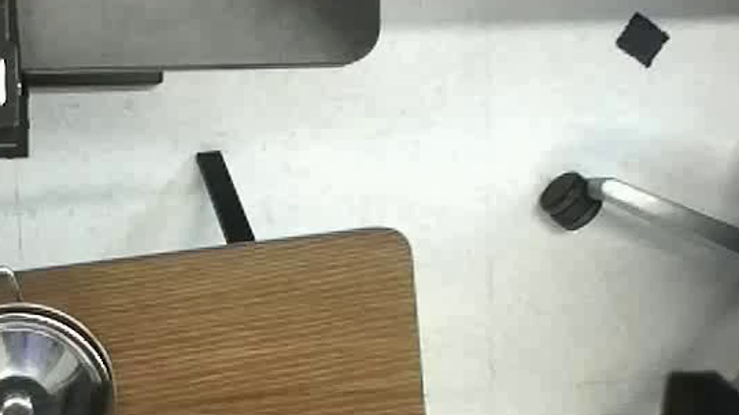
The spot at pixel (538, 254) has a depth from the camera of 1.40m.
The distance from the camera to the spot at pixel (524, 130) is 1.38m.
By my estimate, the spot at pixel (258, 300) is 0.54m from the camera.
The segment joining the spot at pixel (649, 245) and the spot at pixel (444, 362) has a length of 0.33m.
The camera sees the spot at pixel (277, 33) at a depth of 0.54m.
The estimated distance from the spot at pixel (538, 254) to the spot at pixel (258, 300) is 0.90m.
Along the camera's viewing axis, the spot at pixel (649, 245) is 1.45m out.
The spot at pixel (444, 362) is at a depth of 1.36m.
